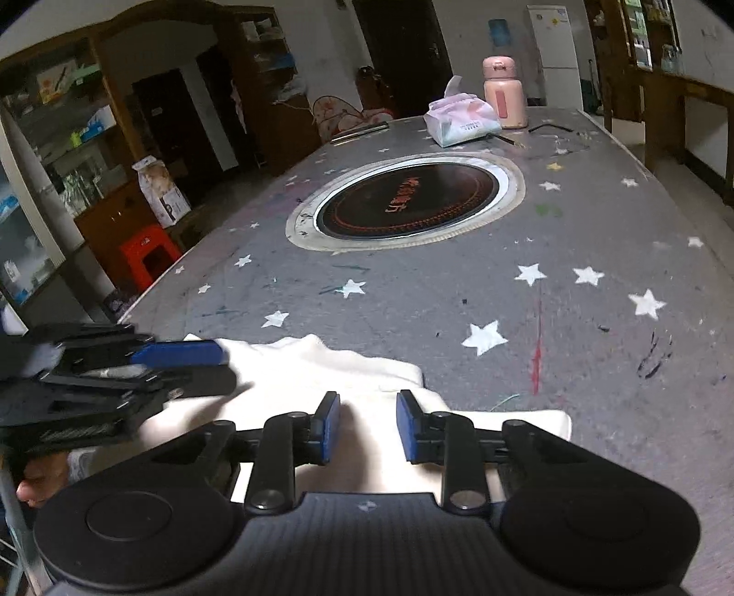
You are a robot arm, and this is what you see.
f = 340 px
Query: Distance of the pink tissue pack at (461, 121) from the lens? Roughly is fine. Reply in plain English.
Result: About 50 centimeters from the camera.
Query: How far does the round black hotplate at (405, 201) lie from the point of view of this shot? Roughly is fine. Reply in plain English.
Result: The round black hotplate at (405, 201) sits about 40 centimeters away.
Query: The red stool at (147, 253) is how far from the round black hotplate at (405, 201)? Roughly is fine. Reply in plain English.
Result: Estimated: 182 centimeters.
Query: Taking depth into account, what's the distance between the grey star-patterned table at (597, 349) and the cream garment at (322, 372)? Roughly is fine. Reply in plain English.
Result: Just about 16 centimeters.
Query: What's the depth of the red stool at (147, 253) in this frame? Roughly is fine. Reply in plain English.
Result: Close to 165 centimeters.
Query: Compared with the surface at (424, 422), is the surface at (501, 564) farther from the camera? Return a boolean.
Result: false
